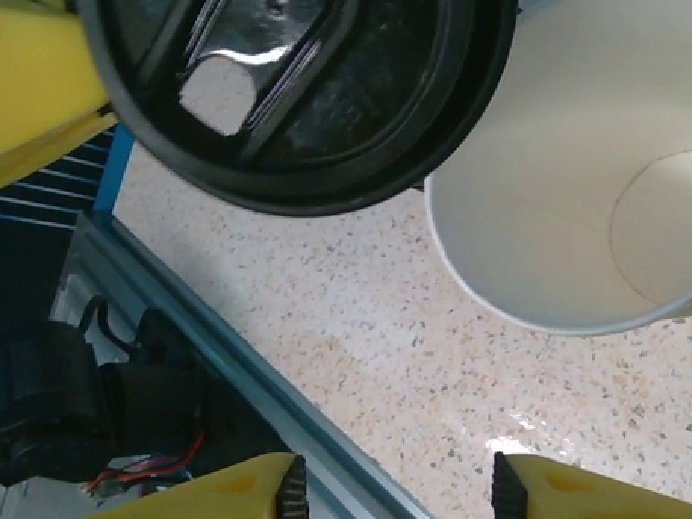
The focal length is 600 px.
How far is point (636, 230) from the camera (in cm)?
23.7
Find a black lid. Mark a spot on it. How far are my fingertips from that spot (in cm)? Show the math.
Where the fingertips would meet: at (398, 483), depth ≈ 9.3 cm
Black lid: at (359, 11), depth ≈ 10.5 cm
Ahead = object depth - fingertip depth = 10.5 - 9.3 = 1.2 cm
Right of the fingertips ≈ -0.7 cm
Down from the fingertips ≈ -8.0 cm
Distance = sqrt(ahead^2 + right^2 + down^2) = sqrt(1.2^2 + (-0.7)^2 + (-8.0)^2) = 8.1 cm
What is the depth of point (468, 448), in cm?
27.8
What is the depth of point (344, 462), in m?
0.330
